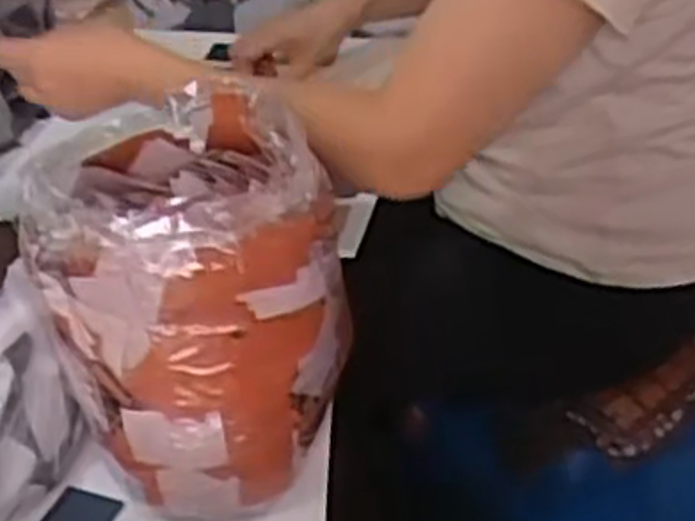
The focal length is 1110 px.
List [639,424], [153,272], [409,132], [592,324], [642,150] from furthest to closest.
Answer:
[592,324] > [639,424] > [642,150] > [409,132] > [153,272]

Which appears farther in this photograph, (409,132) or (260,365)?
(409,132)

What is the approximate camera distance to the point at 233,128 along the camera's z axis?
2.474 feet

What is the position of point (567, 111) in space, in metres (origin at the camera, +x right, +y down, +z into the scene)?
(0.182, -0.123, 0.921)

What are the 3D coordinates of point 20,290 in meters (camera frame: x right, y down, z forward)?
(-0.217, 0.020, 0.735)

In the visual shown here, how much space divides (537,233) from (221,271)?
40.0cm

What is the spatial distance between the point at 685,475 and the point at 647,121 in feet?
1.607

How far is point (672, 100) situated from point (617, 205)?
9.7 centimetres

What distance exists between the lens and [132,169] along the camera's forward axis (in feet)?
2.551

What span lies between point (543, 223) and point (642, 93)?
14.1 centimetres

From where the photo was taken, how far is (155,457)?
729 mm

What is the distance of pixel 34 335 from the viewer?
0.739m

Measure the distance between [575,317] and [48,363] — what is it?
0.605m

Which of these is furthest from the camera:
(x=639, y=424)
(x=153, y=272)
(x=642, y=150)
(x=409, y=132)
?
(x=639, y=424)

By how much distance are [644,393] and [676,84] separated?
311mm

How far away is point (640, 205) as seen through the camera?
941 millimetres

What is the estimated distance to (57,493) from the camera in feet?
2.526

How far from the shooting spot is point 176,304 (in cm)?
66.8

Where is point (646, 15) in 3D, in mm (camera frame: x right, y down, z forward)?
(222, -183, 828)

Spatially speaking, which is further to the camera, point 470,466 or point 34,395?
point 470,466

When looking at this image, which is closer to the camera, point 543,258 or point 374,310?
point 543,258

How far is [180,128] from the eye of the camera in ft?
2.625

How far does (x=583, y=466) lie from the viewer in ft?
3.950
